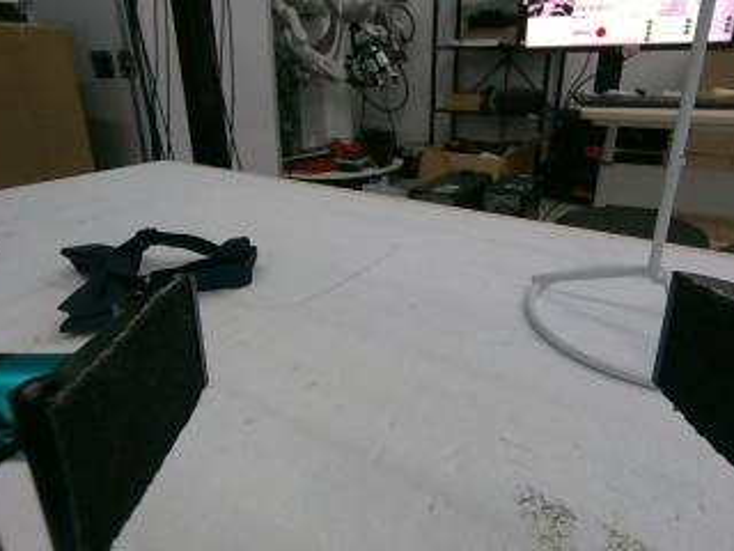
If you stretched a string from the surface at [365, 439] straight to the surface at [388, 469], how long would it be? 1.7 cm
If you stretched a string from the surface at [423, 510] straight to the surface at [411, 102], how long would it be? 358.0 cm
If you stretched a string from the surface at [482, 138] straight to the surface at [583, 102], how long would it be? 190.9 cm
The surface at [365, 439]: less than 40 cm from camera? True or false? true
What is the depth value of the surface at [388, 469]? 17.7 cm
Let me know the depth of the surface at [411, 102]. 348.6 cm
